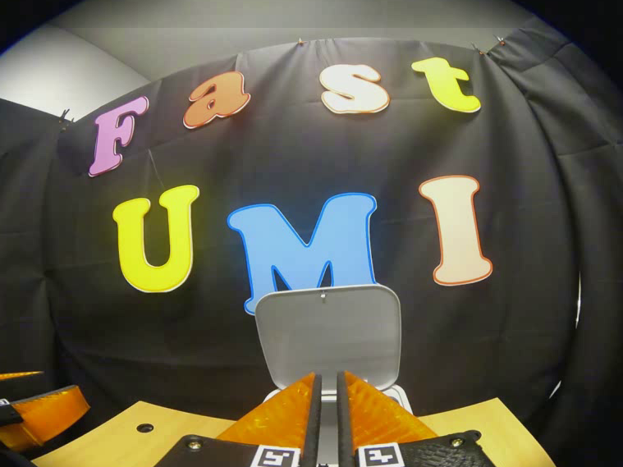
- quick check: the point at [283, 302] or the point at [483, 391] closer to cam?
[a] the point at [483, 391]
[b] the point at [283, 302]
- b
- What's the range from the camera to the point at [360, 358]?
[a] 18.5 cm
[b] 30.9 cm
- b
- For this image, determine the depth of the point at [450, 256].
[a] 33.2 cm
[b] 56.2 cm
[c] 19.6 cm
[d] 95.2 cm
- b
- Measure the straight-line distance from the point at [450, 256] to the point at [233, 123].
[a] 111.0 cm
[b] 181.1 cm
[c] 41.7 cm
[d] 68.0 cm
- d
